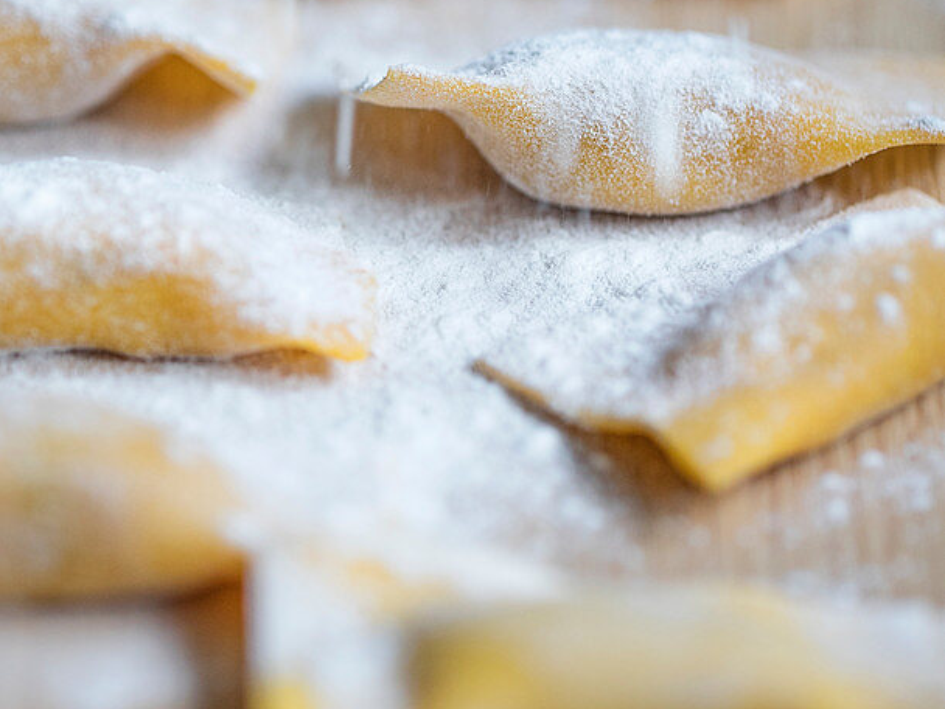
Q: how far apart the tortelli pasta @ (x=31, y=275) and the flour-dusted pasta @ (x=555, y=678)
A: roughly 6.9 cm
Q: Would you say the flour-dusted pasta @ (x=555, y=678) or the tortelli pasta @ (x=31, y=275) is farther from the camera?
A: The more distant is the tortelli pasta.
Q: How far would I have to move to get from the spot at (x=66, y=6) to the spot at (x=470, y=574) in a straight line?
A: About 8.9 cm, straight-line.
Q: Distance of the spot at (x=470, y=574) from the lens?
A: The depth is 25.1 cm.
